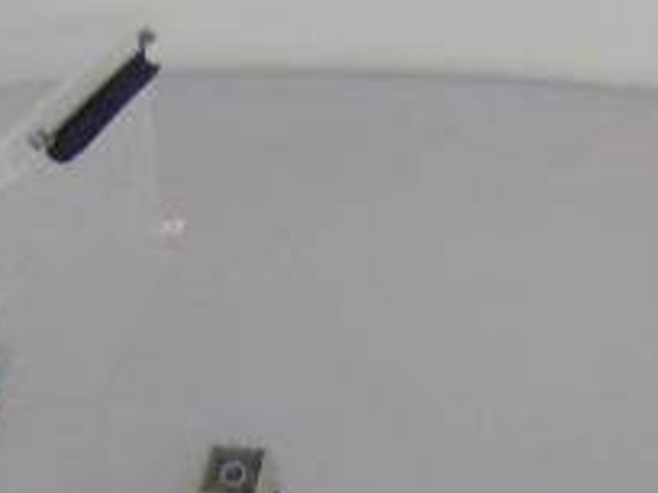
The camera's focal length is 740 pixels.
- Which is further off, the spot at column 137, row 320 or the spot at column 40, row 4?
= spot at column 40, row 4
- Can you tell if the spot at column 453, row 11 is more than 20 inches away from the camera?
= Yes
- Along the viewing direction, how far away is the spot at column 43, row 69, in inches? Digits only.
= 32.4
- Please report the distance between the lens and the spot at column 317, row 111. (Unit: inches) Digits only.
= 26.6
- Tell me how far into the scene the spot at column 117, row 143 sits, measured from the camera. (Unit: inches) Digits only.
= 17.1
- How far back from the lens is the spot at column 485, row 59, in inches? Digits only.
= 27.7
- What's the distance between the spot at column 485, row 59 and the spot at column 43, row 69, in inches? Digits only.
= 20.2
- I need the actual distance from the spot at column 453, row 11 to the spot at column 317, row 111, not the on-screen one. (Unit: inches) Digits only.
= 6.4
